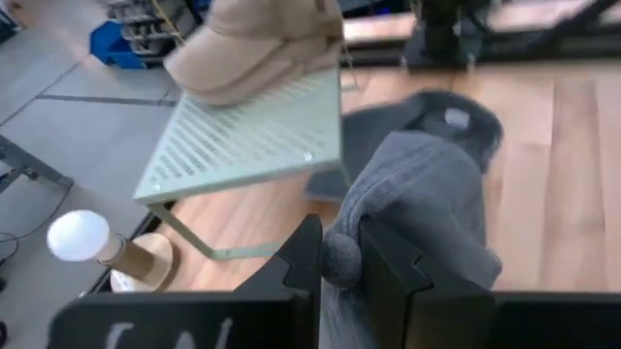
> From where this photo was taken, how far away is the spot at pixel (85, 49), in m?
It's roughly 4.089 metres from the lens.
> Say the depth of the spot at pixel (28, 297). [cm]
I'd say 173.8 centimetres.
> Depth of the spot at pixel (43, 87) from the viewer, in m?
3.737 metres.
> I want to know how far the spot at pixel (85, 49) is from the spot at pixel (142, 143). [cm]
It comes to 282.6 centimetres.
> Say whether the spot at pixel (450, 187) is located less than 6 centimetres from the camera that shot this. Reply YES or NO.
NO
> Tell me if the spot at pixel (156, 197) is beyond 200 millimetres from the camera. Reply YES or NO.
YES
